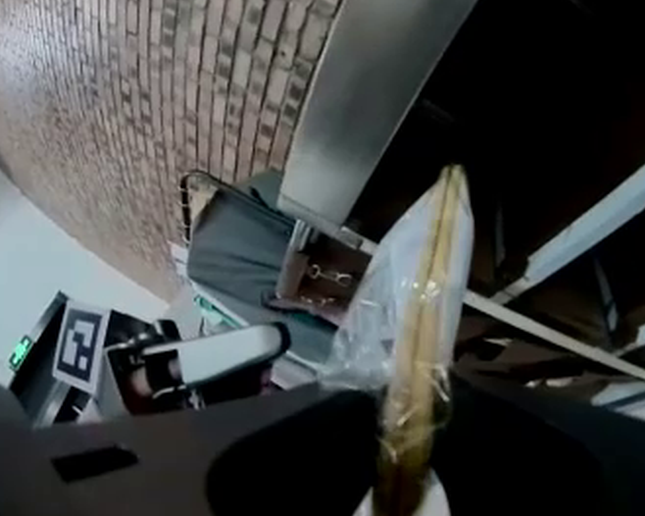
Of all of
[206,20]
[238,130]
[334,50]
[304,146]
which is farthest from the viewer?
[238,130]

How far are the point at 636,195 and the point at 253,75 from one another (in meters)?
0.912

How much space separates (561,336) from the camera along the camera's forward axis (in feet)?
1.067

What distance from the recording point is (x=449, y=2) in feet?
0.409

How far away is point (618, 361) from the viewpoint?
32.4cm

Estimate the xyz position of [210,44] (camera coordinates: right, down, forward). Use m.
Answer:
(-0.363, -0.597, 0.741)

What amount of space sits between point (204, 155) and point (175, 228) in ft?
2.361

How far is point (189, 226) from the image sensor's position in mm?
1123

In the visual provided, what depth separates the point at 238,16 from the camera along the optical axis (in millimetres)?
646

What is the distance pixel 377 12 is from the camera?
150mm

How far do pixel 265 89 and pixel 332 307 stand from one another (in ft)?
2.139

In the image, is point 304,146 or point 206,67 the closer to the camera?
point 304,146

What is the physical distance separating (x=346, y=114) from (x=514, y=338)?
0.404 metres

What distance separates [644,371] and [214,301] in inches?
41.81

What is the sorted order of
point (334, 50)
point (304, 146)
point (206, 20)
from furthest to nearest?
1. point (206, 20)
2. point (304, 146)
3. point (334, 50)

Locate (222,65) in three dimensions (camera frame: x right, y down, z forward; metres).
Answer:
(-0.327, -0.549, 0.782)

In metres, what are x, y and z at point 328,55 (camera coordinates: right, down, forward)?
(-0.003, -0.146, 0.188)

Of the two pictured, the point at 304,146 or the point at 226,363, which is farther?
the point at 304,146

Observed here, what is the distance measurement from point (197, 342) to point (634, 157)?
412 mm

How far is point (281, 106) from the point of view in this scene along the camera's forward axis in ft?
2.680

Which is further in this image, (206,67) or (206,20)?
(206,67)

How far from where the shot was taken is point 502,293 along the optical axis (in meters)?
0.336

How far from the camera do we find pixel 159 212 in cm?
164.0
